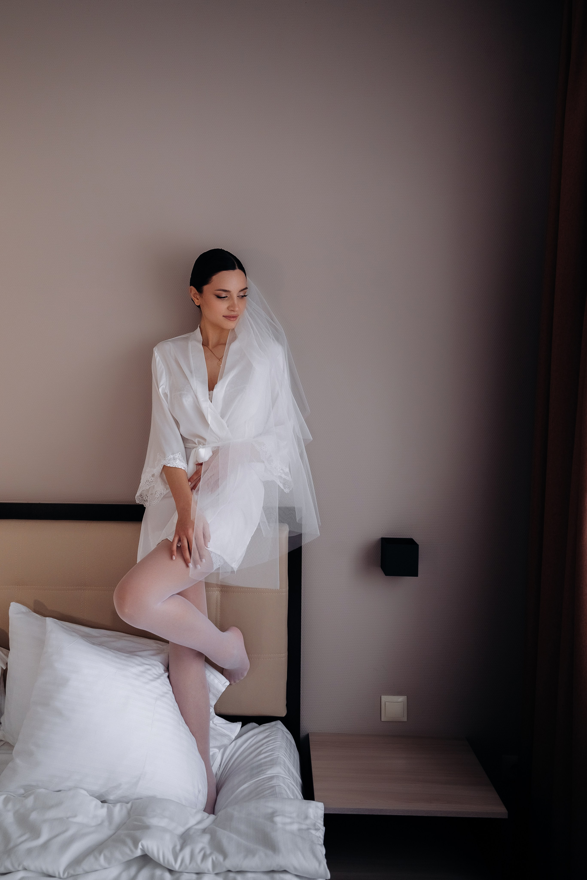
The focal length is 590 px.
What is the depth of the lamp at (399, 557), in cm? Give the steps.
Endpoints: (399, 537), (399, 576)
Physical span ~ 12.3 cm
Apparent span = 576 - 537 = 39 px
Distance from the camera = focal length * physical span / apparent span = 590 * 12.3 / 39 = 186.1 cm
